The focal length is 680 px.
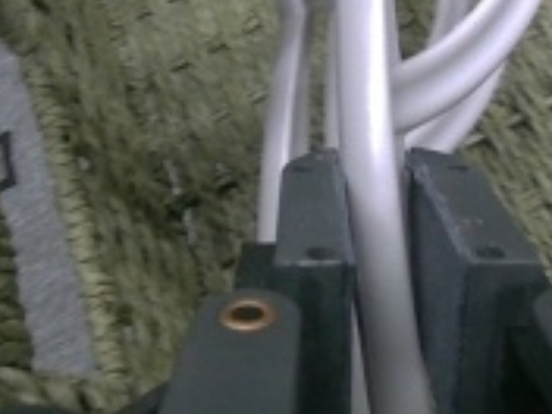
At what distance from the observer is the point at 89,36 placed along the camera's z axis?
0.204 metres

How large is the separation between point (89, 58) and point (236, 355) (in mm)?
150

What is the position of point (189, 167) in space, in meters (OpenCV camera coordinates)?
(-0.026, -0.012, 0.211)

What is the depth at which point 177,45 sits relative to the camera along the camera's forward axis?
0.225 m

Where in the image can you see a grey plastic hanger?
(365, 20)

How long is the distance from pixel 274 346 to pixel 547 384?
2.6cm

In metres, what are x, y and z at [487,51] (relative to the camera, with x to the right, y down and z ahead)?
(0.030, -0.022, 0.093)

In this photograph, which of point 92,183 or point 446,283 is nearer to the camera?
point 446,283

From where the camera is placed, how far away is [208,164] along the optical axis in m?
0.210

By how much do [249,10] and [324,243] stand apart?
16.0cm

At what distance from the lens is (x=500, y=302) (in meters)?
0.075

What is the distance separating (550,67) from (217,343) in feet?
0.537

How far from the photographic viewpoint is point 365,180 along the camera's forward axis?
0.297 feet

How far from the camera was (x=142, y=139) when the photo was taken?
0.213 meters

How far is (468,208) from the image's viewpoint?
0.280ft

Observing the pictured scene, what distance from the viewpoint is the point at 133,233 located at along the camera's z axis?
17.3 centimetres

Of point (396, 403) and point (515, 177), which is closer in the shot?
point (396, 403)

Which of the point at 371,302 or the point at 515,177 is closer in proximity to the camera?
the point at 371,302
